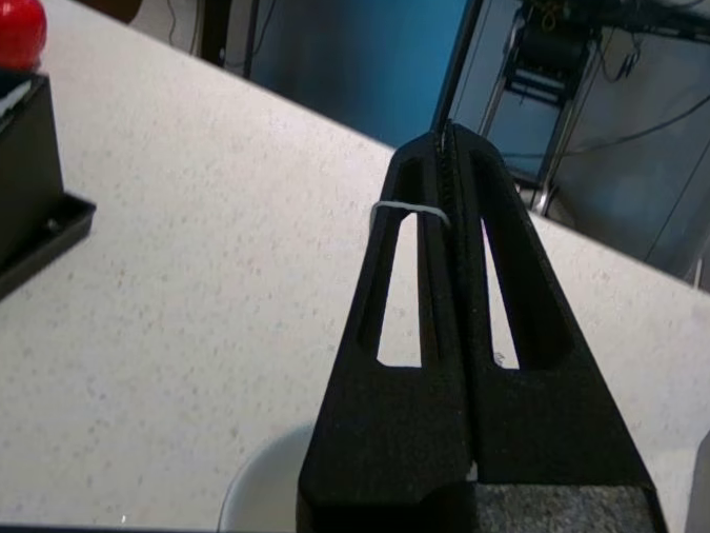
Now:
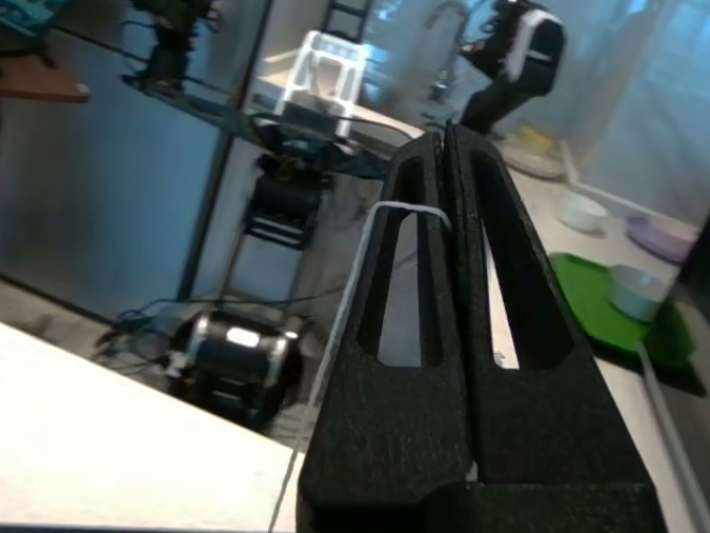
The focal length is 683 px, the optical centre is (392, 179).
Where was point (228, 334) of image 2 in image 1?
hidden
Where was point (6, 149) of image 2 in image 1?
[268, 13]
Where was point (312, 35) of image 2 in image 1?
out of view
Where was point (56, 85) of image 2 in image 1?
out of view
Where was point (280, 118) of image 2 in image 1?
out of view
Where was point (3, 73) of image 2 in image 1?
out of view
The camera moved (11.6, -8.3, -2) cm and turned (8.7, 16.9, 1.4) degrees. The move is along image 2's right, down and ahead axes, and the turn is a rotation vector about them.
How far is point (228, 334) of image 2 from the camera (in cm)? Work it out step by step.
In image 1: hidden, so can't triangulate
Depth by eye ≈ 130.6 cm
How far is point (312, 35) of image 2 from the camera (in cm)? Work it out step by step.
In image 1: out of view, so can't triangulate
Depth by eye ≈ 144.4 cm
